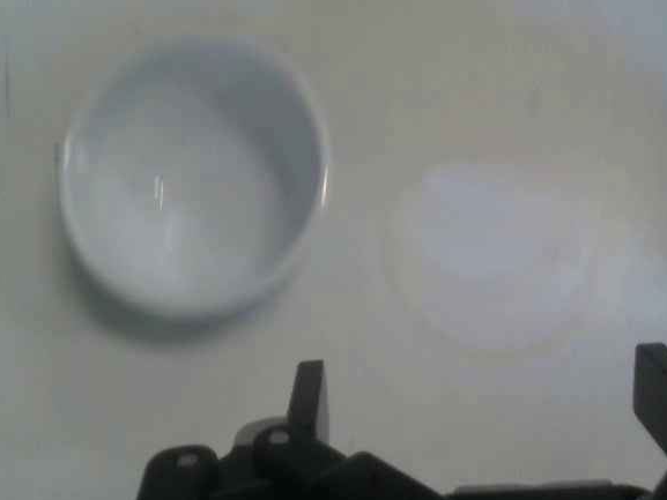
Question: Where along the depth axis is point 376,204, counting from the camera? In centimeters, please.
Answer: 42.1 cm from the camera.

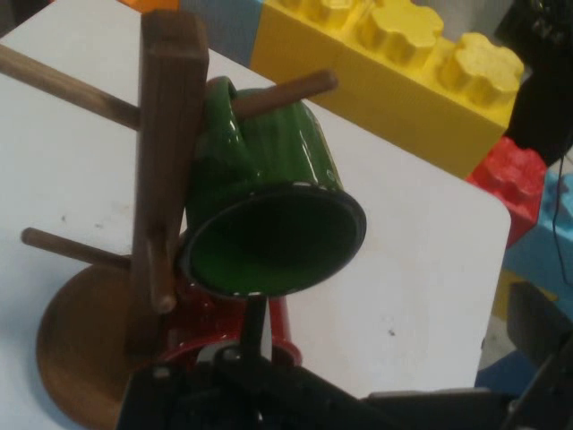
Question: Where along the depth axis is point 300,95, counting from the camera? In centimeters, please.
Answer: 21.6 cm from the camera.

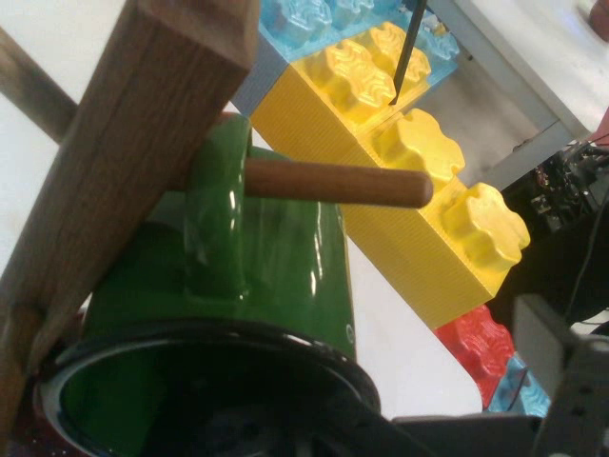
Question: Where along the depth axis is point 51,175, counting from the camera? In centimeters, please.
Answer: 13.2 cm from the camera.

